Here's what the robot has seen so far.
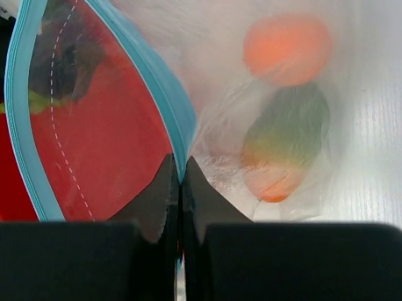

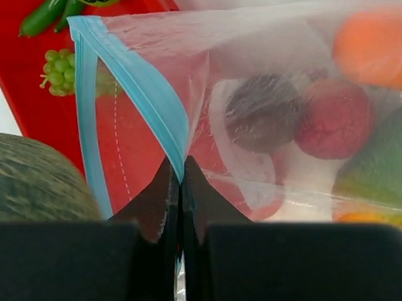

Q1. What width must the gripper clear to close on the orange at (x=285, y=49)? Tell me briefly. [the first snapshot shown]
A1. Approximately 85 mm.

